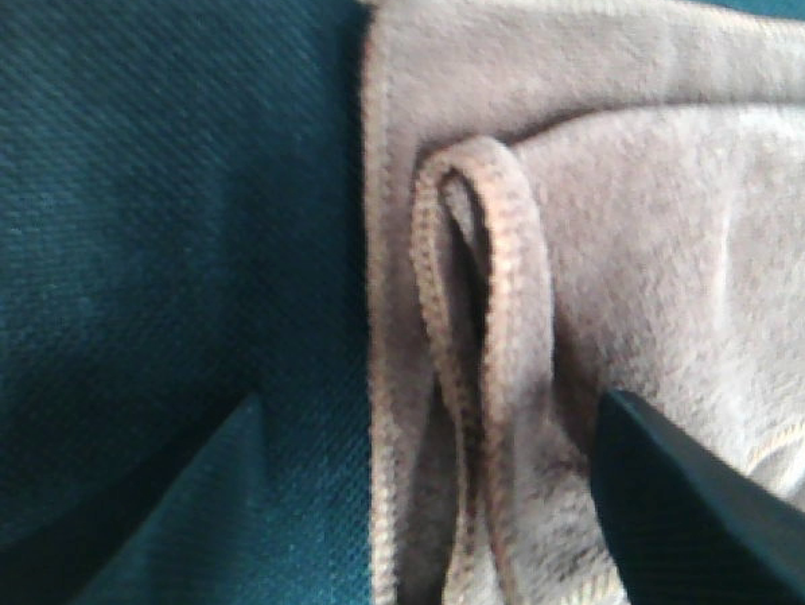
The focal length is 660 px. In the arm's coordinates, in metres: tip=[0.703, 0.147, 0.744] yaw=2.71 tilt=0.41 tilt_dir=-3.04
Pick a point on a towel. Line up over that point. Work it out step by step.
Towel: pixel (614, 194)
Going straight down, the gripper lands at: (415, 426)
Offset right in the image ~ 0.043 m
Offset up in the image ~ 0.044 m
Image right, in the arm's axes = (cos(yaw), sin(yaw)) = (cos(2.71), sin(2.71)) = (-0.908, 0.418)
Image up, in the arm's axes = (-sin(yaw), cos(yaw)) = (-0.418, -0.908)
Move = offset right * image right + offset up * image up = 0.043 * (-0.908, 0.418) + 0.044 * (-0.418, -0.908) = (-0.057, -0.022) m
New position = tip + move = (0.703, 0.147) + (-0.057, -0.022) = (0.646, 0.125) m
Length of the move = sqrt((-0.057)**2 + (-0.022)**2) = 0.061 m
Lined up already (within 0.02 m)? 0.061 >= 0.02, so no
